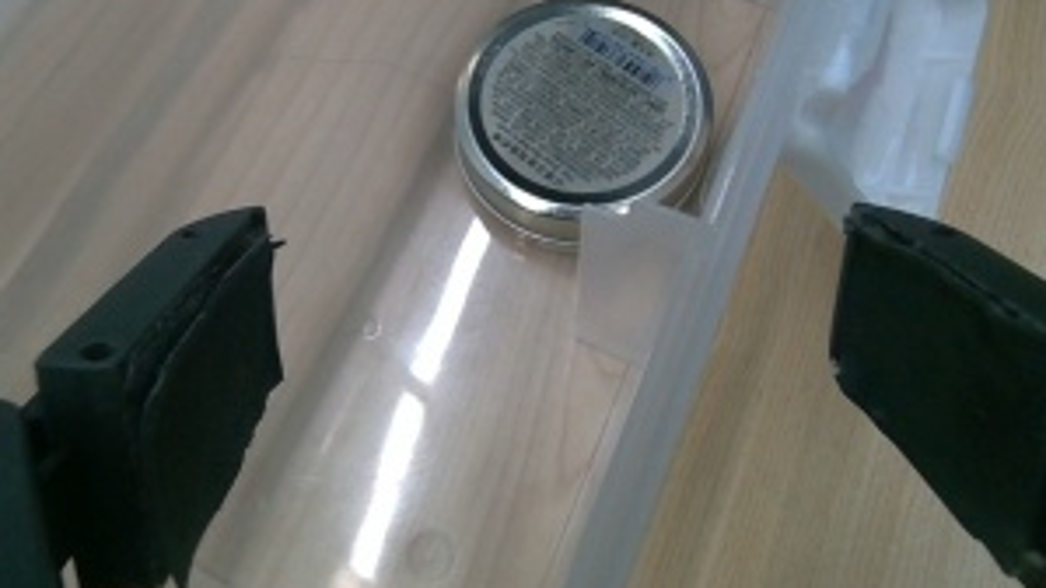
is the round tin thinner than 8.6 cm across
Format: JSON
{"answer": true}
